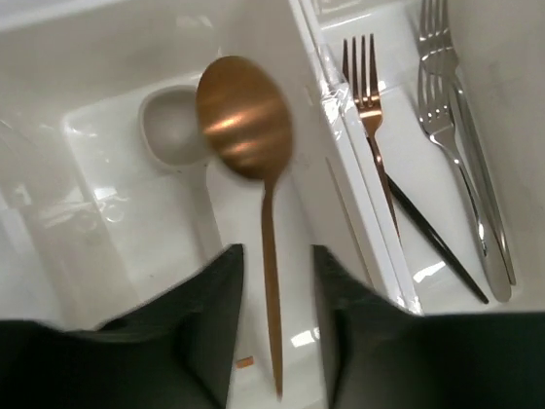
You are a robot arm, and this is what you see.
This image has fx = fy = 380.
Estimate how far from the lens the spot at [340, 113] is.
17.1 centimeters.

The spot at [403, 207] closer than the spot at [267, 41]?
No.

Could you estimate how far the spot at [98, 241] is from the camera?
23.5 centimeters.

